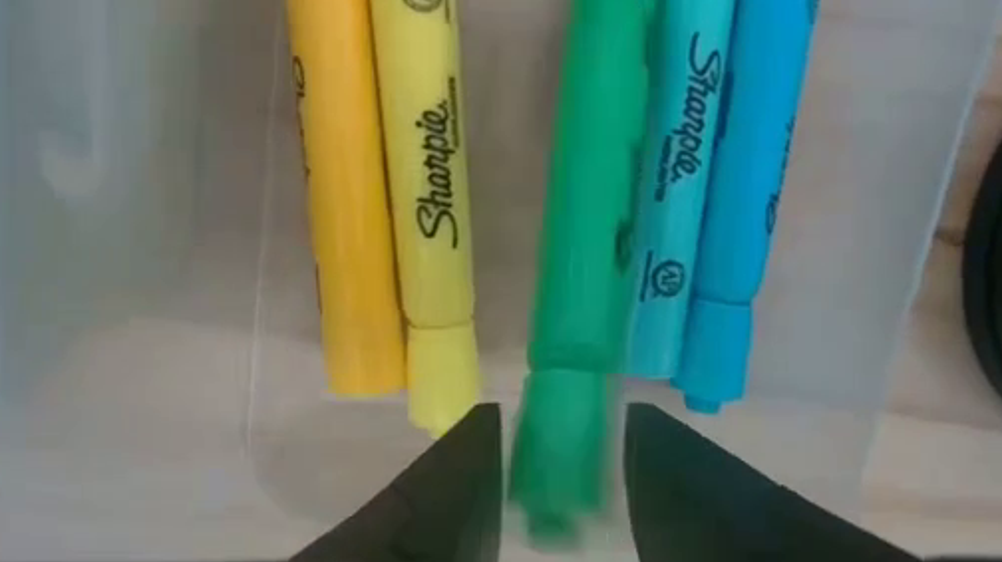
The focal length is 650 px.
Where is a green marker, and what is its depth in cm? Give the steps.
Position in the image: (601, 118)
Opposite edges: (541, 244), (628, 255)
Size in the image = sqrt((628 - 541)**2 + (255 - 244)**2) = 88 px
Real size ~ 1.6 cm
Depth = focal length * real size / size in the image = 650 * 1.6 / 88 = 11.8 cm
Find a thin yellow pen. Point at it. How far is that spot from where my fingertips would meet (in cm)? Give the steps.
Where the fingertips would meet: pixel (568, 431), depth ~ 10.9 cm
Thin yellow pen: pixel (333, 40), depth ~ 12.9 cm
Ahead = object depth - fingertip depth = 12.9 - 10.9 = 2.0 cm
Right of the fingertips ~ -4.5 cm
Down from the fingertips ~ -7.5 cm
Distance = sqrt(ahead**2 + right**2 + down**2) = sqrt(2.0**2 + (-4.5)**2 + (-7.5)**2) = 9.0 cm
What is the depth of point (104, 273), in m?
0.15
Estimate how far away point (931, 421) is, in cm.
17.9
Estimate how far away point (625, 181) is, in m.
0.12
